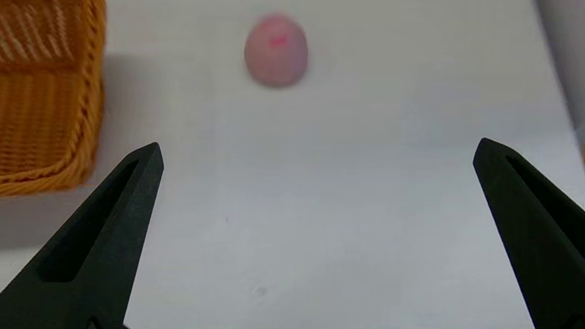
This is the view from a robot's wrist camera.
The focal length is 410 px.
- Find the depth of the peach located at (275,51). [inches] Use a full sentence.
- The z-distance from the camera to the peach located at (275,51) is 14.2 inches.
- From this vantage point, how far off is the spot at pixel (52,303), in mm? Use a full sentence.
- The distance from the camera to the spot at pixel (52,303) is 68 millimetres.
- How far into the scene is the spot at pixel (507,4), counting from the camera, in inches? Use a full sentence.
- Looking through the camera, the spot at pixel (507,4) is about 17.6 inches away.
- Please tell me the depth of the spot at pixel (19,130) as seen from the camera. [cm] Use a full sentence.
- The z-distance from the camera to the spot at pixel (19,130) is 36.6 centimetres.
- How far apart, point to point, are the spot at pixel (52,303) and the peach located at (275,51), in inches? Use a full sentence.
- A straight line from the spot at pixel (52,303) to the peach located at (275,51) would be 12.6 inches long.
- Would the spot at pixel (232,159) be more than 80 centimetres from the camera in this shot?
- no
